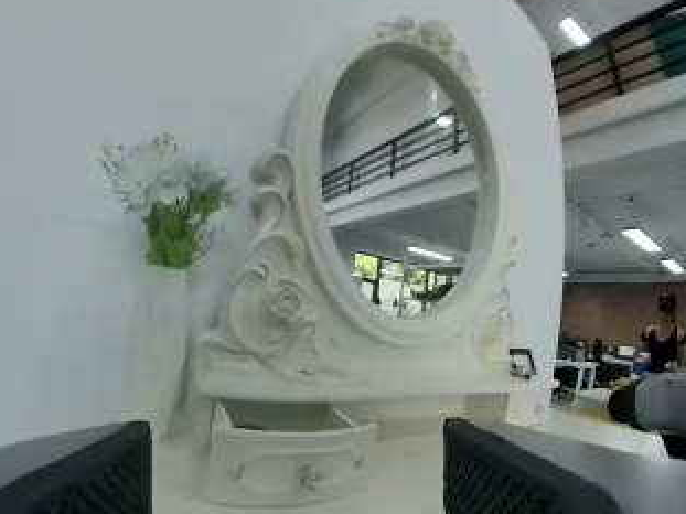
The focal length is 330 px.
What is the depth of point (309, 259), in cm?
51.2
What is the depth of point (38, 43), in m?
0.397
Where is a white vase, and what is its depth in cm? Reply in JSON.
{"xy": [162, 312], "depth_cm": 35.6}
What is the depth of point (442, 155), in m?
0.702
